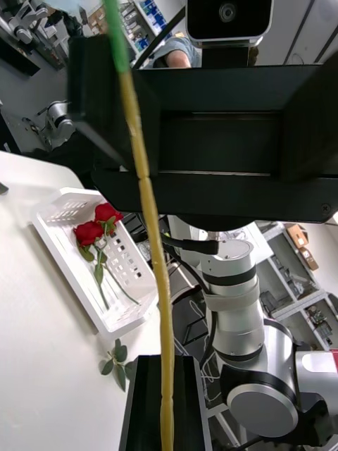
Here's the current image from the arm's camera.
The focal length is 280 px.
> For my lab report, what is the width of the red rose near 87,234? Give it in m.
About 0.076 metres.
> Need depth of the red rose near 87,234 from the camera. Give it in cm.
It's 76.4 centimetres away.
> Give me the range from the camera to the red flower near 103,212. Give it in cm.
Looks like 80.2 centimetres.
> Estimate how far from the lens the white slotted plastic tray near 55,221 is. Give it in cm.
Approximately 73.9 centimetres.
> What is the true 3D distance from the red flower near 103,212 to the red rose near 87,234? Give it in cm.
About 8.1 centimetres.
